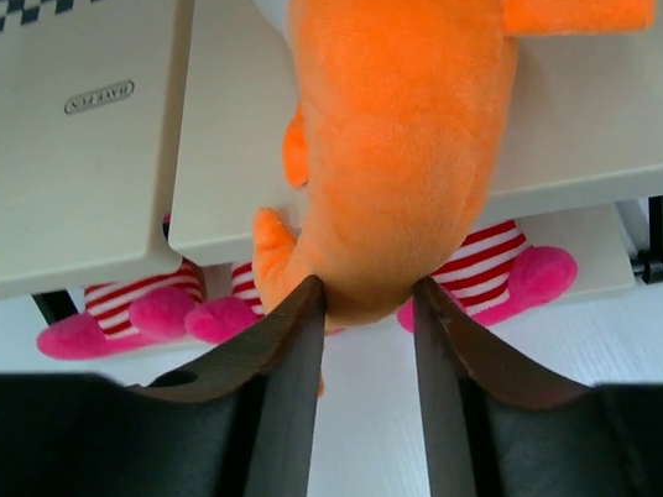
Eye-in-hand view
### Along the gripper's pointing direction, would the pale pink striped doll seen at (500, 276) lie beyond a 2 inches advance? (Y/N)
Y

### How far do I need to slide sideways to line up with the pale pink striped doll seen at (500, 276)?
right 8 centimetres

